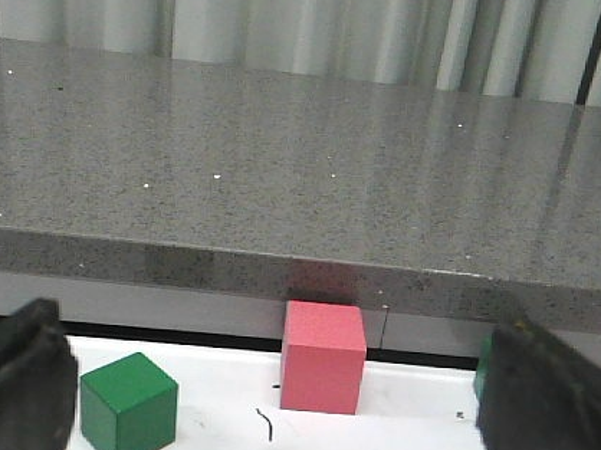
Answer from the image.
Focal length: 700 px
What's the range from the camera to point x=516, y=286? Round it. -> 0.58 m
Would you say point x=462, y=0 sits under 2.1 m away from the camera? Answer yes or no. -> yes
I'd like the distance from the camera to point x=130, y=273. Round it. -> 0.58 m
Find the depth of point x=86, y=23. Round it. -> 1.13 m
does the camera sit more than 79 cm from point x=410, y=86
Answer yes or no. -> yes
